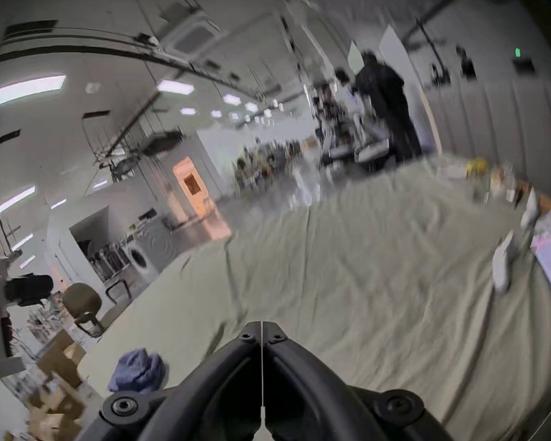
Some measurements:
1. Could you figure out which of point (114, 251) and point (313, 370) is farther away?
point (114, 251)
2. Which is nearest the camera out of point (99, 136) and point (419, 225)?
point (419, 225)
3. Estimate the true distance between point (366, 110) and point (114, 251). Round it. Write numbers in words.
eight hundred six centimetres
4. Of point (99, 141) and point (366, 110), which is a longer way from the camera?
point (99, 141)
